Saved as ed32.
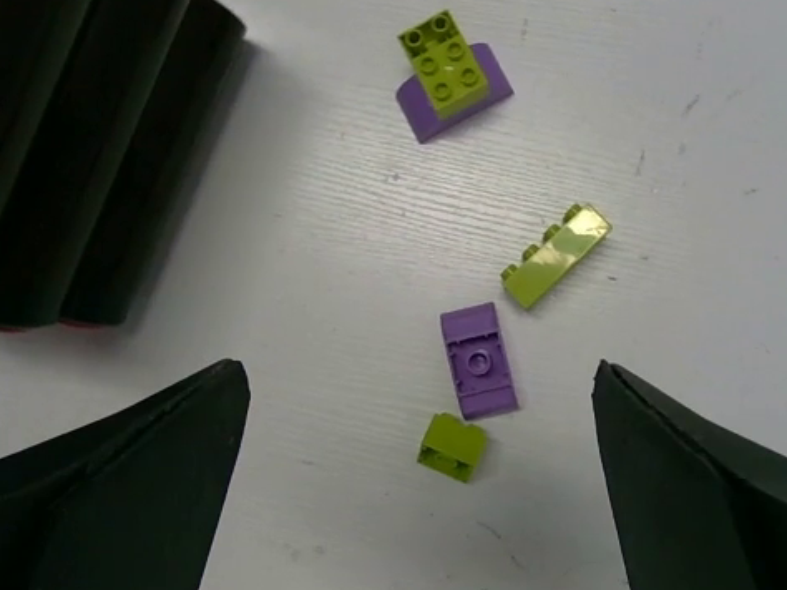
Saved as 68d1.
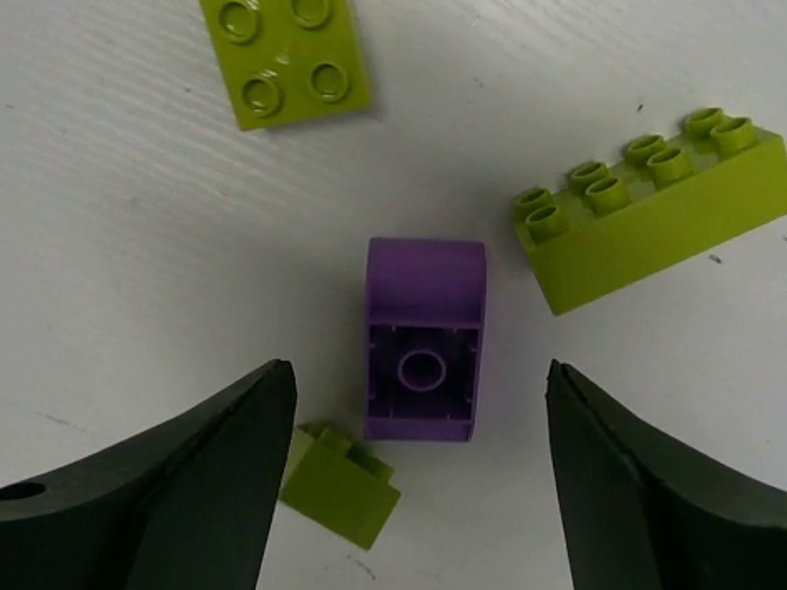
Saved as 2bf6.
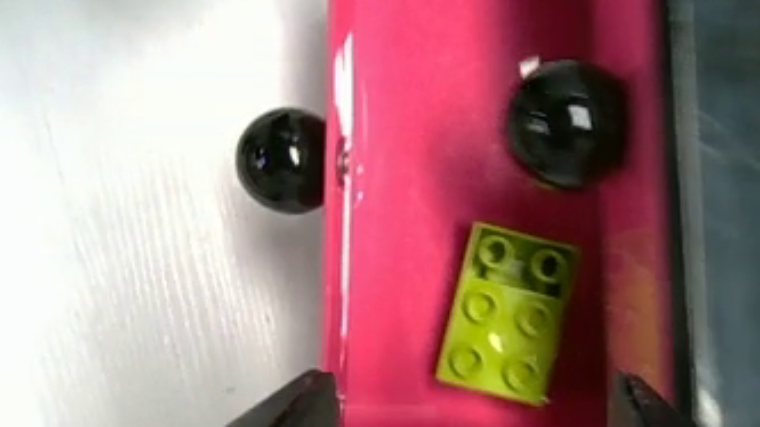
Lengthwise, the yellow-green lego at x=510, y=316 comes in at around 0.05 metres.
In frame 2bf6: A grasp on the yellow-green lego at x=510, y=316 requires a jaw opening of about 0.03 metres.
